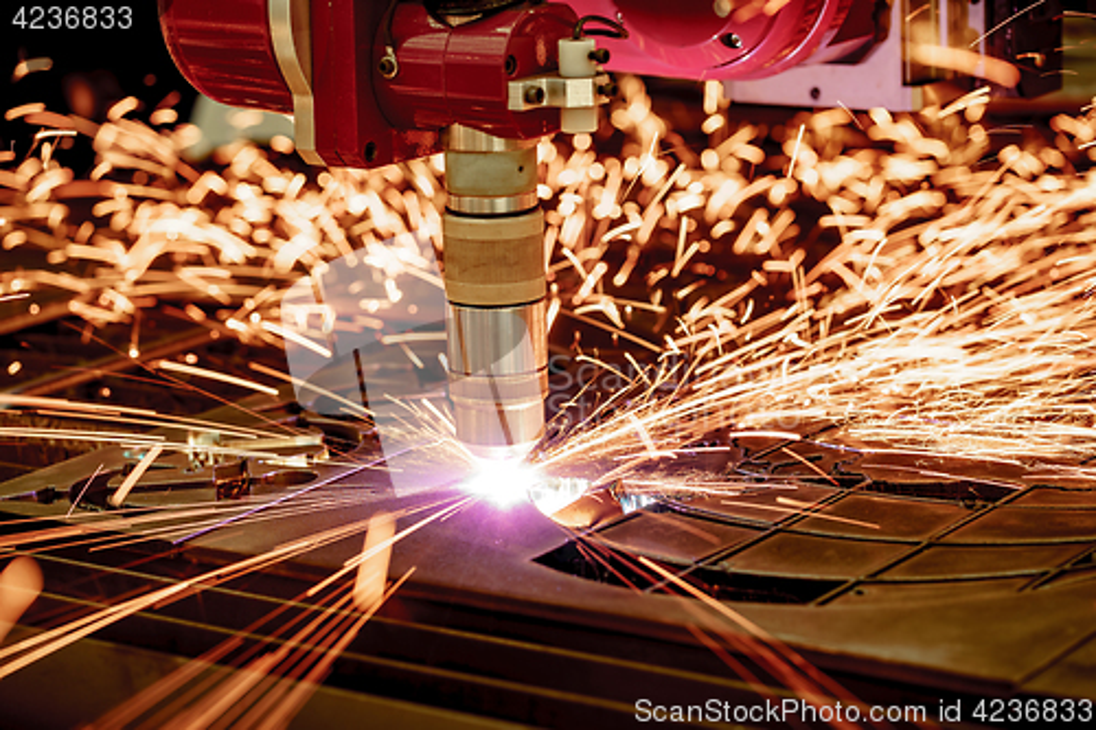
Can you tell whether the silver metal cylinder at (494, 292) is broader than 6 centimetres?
No.
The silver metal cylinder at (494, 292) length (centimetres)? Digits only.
16.5
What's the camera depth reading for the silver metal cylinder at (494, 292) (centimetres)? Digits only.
90.0
